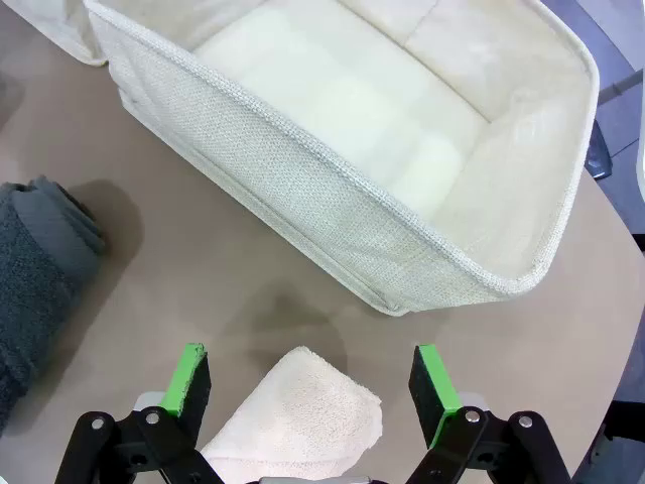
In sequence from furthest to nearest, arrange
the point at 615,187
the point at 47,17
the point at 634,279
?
the point at 615,187, the point at 634,279, the point at 47,17

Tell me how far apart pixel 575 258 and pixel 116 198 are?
403 millimetres

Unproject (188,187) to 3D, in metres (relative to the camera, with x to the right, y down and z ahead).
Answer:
(-0.093, -0.043, 0.239)

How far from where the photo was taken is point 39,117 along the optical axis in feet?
0.717

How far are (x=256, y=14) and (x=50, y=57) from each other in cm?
18.9

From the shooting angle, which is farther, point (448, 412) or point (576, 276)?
point (576, 276)

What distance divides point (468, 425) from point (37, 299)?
0.702ft

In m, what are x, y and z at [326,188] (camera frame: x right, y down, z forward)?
(0.001, -0.026, 0.151)

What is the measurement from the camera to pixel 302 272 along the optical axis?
9.76 inches

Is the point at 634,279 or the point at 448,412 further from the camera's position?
the point at 634,279

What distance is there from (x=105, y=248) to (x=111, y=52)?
13.1 cm

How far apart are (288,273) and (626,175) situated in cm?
194.0

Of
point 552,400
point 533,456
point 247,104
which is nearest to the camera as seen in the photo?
point 533,456

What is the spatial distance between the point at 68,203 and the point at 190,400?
0.486 feet

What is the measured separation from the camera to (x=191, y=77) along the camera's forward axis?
0.133 metres

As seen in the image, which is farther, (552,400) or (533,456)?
(552,400)

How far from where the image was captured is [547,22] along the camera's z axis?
0.191 meters

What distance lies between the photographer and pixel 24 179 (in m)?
0.212

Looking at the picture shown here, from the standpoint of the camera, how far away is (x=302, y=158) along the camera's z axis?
5.70 inches

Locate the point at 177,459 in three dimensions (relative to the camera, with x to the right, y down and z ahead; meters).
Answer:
(-0.035, 0.051, 0.074)

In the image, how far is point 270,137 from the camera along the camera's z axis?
0.145m

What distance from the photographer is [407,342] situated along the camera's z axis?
0.257m

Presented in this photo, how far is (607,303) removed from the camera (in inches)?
12.09
